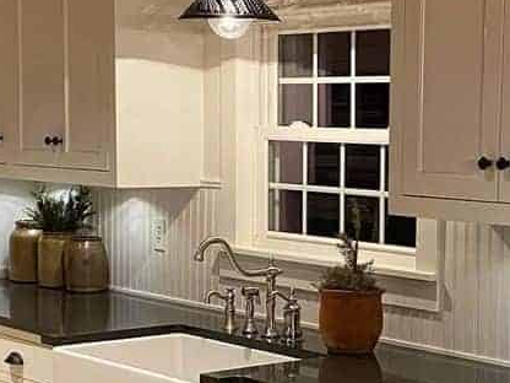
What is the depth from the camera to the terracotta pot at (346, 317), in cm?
371.9
